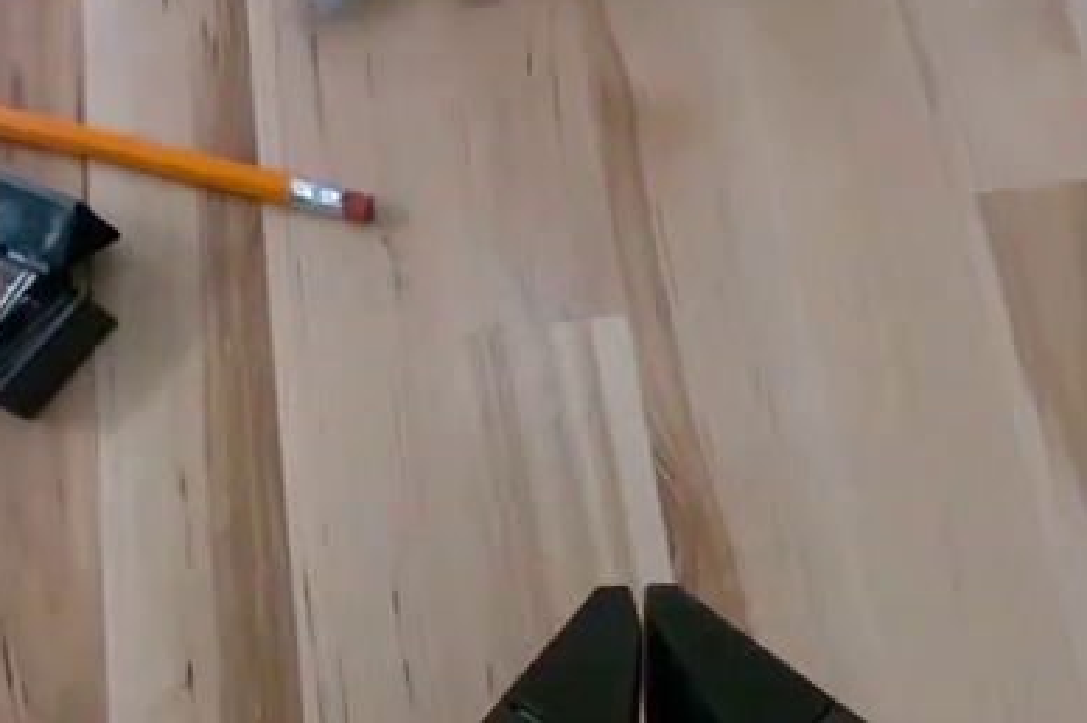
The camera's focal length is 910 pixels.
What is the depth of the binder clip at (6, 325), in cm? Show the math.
Physical span ≈ 5.3 cm
Opposite edges: (2, 406), (16, 177)
Span in pixels = √((16 - 2)² + (406 - 177)²) = 229 px
Distance = focal length × physical span / span in pixels = 910 × 5.3 / 229 = 21.1 cm
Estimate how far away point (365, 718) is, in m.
0.189
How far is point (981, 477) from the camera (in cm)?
20.1
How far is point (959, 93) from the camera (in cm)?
22.4
